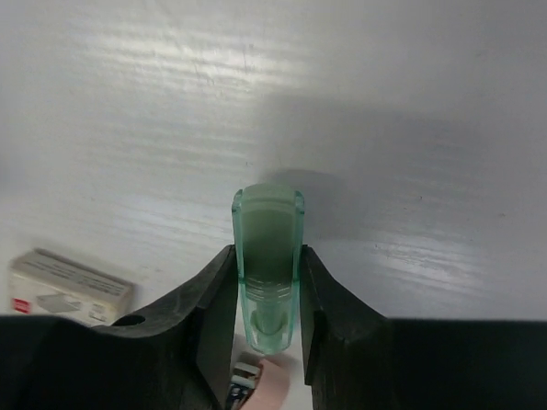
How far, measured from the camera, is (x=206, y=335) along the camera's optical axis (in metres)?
0.079

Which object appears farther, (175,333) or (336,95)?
(336,95)

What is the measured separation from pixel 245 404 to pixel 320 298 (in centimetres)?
11.3

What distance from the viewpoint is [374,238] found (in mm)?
153

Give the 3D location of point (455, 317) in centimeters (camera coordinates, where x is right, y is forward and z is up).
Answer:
(8.4, 16.3, -5.2)

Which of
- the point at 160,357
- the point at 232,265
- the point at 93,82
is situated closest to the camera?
the point at 160,357

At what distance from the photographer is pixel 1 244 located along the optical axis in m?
0.181

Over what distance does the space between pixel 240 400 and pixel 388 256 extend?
101 millimetres

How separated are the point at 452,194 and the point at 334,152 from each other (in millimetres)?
50

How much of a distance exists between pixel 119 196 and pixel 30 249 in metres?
0.061

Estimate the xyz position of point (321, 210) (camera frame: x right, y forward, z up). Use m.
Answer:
(0.020, 0.151, -0.002)

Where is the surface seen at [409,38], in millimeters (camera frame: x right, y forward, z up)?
(46, 121, 57)

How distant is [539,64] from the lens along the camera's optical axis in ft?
0.389

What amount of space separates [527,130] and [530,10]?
0.128 ft

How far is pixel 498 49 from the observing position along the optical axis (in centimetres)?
11.8

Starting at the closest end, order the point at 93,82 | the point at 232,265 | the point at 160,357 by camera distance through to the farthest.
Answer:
the point at 160,357 < the point at 232,265 < the point at 93,82

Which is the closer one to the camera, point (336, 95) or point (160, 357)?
point (160, 357)

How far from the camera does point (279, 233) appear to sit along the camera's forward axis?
0.129 m

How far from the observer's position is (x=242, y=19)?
0.126 metres

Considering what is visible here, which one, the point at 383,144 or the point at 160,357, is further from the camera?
the point at 383,144

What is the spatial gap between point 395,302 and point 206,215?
0.095 meters

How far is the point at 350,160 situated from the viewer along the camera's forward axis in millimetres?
140

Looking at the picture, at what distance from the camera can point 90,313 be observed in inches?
6.72
